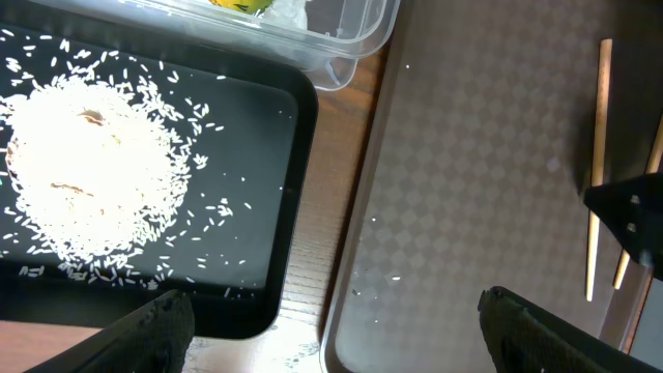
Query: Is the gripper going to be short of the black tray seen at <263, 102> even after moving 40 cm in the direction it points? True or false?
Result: False.
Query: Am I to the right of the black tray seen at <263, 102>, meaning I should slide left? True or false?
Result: True.
